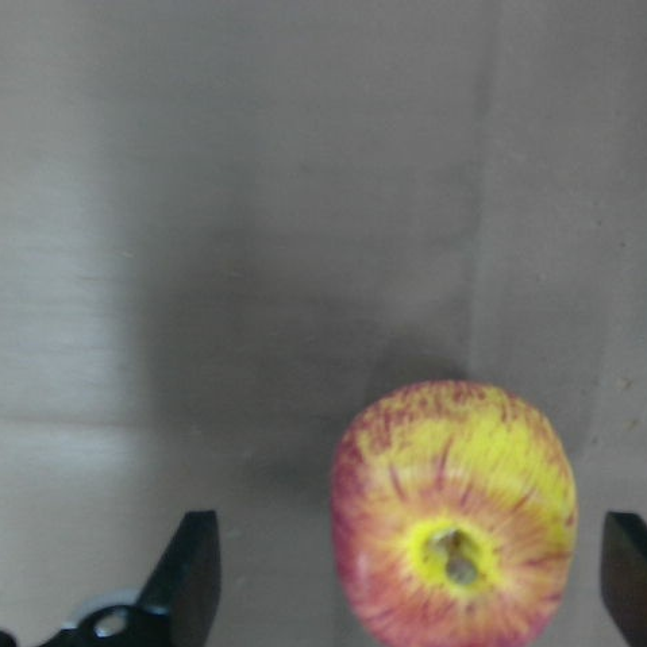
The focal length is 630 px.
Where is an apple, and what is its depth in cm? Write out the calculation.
Pixel: (454, 505)
Edges: (332, 514), (577, 514)
Apparent size = 577 - 332 = 245 px
Real size: about 5.8 cm
Depth = focal length * real size / apparent size = 630 * 5.8 / 245 = 14.9 cm
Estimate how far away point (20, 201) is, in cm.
18.8
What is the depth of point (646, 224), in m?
0.186
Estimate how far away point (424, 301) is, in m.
0.194
